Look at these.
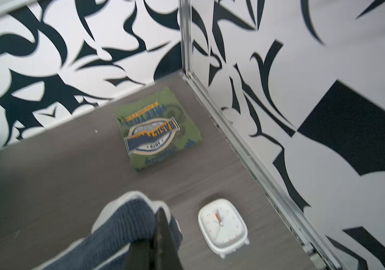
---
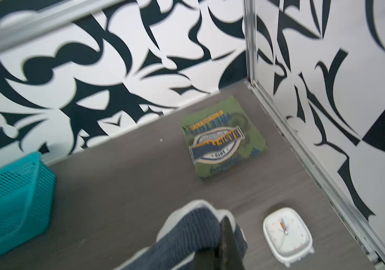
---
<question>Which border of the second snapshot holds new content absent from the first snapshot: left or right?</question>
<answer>left</answer>
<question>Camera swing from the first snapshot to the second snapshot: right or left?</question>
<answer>left</answer>
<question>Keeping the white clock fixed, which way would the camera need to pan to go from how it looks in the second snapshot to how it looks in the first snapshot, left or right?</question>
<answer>right</answer>
